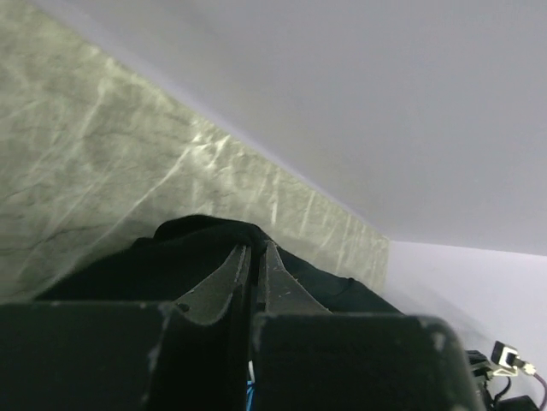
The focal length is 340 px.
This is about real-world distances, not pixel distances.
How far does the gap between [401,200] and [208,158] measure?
292 millimetres

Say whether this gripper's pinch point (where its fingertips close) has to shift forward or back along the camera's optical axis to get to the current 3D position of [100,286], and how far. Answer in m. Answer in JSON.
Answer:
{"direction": "forward", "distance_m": 0.024}

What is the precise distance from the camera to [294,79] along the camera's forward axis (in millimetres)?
198

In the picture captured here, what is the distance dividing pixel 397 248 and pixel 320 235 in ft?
1.540

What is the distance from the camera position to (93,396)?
0.028 meters

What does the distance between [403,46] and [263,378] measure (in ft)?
0.555

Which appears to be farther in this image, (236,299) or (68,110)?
(68,110)

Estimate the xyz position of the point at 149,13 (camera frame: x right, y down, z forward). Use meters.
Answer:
(-0.059, -0.094, 0.160)

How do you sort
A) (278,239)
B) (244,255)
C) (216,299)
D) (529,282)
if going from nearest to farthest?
(216,299) → (244,255) → (278,239) → (529,282)

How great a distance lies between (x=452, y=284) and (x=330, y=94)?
715mm

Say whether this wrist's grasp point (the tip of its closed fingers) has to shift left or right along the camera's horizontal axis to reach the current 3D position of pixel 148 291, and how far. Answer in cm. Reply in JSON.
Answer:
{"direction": "left", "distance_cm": 6.1}

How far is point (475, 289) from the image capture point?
0.738 meters

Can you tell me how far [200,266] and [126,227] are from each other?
0.052 meters

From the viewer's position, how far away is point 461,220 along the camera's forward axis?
509 millimetres

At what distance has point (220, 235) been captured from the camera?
18.6cm

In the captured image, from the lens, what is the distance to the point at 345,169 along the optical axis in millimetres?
354

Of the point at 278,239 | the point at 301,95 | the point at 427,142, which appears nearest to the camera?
the point at 301,95

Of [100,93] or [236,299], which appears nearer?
[236,299]

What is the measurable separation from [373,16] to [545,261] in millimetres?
783

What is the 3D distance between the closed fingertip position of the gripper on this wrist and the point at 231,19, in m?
0.107

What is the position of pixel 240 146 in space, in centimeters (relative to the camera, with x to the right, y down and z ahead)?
(-2.7, -5.3, 29.1)

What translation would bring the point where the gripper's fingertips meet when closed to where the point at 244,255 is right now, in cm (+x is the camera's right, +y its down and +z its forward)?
(-0.4, -0.1, -3.0)

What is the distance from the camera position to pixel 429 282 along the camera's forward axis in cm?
78.7

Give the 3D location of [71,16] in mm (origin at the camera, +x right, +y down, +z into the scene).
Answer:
(-98, -93, 162)

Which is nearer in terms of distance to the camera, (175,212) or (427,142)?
(175,212)

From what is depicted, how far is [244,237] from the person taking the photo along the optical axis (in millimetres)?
148

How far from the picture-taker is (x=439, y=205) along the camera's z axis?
43.7 centimetres
